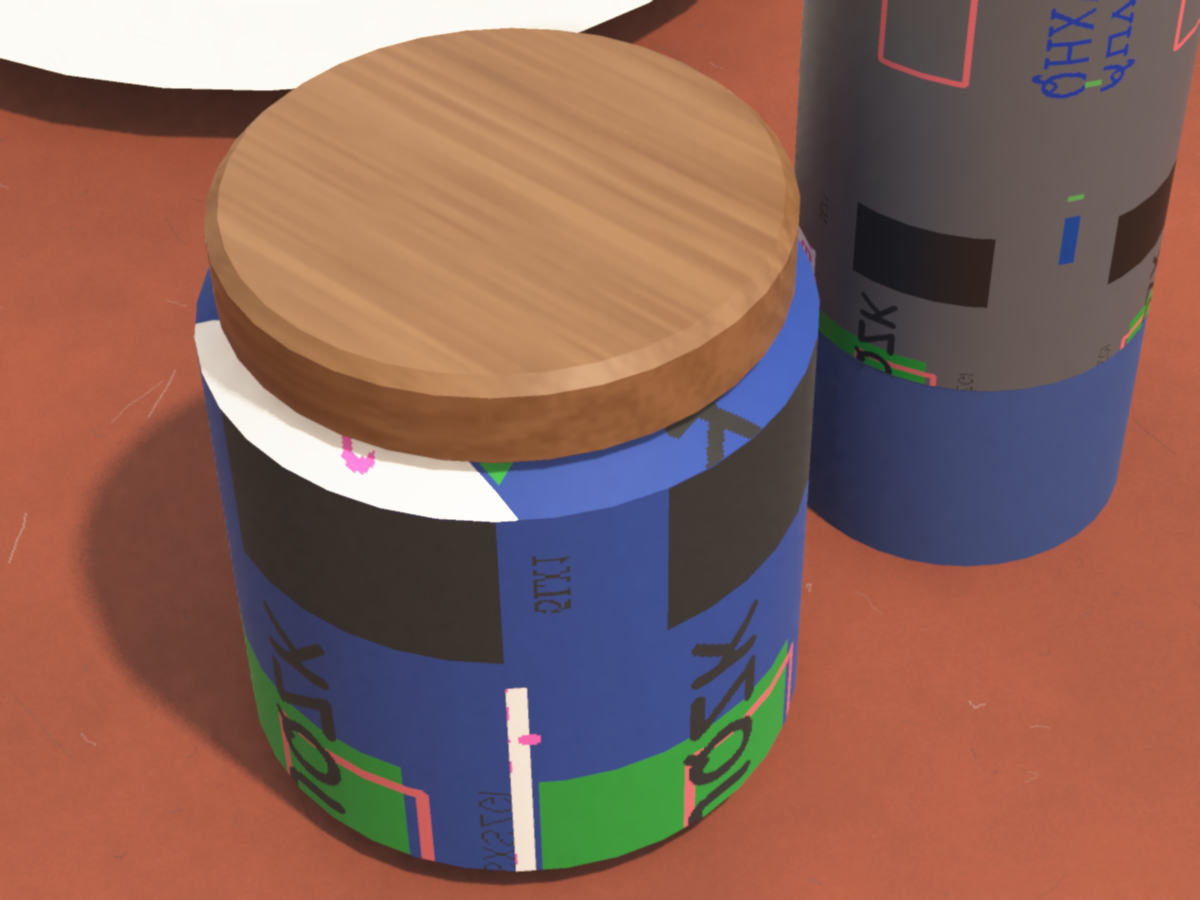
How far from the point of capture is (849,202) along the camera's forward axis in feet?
1.23

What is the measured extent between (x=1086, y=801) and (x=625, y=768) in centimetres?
7.7

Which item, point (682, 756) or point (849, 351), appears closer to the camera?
point (682, 756)

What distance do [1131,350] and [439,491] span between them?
14.0 centimetres

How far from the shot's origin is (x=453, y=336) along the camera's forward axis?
307 mm

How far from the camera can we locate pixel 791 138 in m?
0.50

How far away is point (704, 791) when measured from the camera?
0.36m

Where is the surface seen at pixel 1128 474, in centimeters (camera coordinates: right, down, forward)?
(9.3, 0.4, 43.0)

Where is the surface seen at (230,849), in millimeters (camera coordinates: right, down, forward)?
(-56, 61, 373)

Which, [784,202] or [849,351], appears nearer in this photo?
[784,202]

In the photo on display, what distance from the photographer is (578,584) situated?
0.32 meters

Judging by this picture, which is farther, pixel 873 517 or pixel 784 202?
pixel 873 517

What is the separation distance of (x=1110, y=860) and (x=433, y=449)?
13.1cm

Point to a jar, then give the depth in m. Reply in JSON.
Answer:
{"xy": [513, 440], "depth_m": 0.307}

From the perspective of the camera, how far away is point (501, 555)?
316mm

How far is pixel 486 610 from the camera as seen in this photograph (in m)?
0.32

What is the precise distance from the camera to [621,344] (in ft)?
1.00

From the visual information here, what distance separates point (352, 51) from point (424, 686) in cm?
20.5
